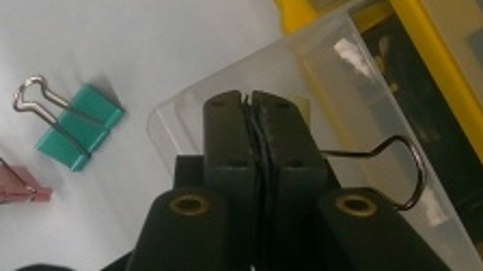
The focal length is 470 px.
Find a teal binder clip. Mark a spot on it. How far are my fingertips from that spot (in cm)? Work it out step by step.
Where the fingertips would meet: at (245, 147), depth ~ 11.2 cm
Teal binder clip: at (76, 134), depth ~ 24.3 cm
Forward = object depth - fingertip depth = 24.3 - 11.2 = 13.1 cm
Right of the fingertips ~ -7.7 cm
Down from the fingertips ~ 0.1 cm
Distance = sqrt(forward**2 + right**2 + down**2) = sqrt(13.1**2 + (-7.7)**2 + 0.1**2) = 15.2 cm
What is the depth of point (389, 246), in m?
0.064
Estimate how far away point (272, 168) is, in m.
0.083
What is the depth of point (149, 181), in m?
0.259
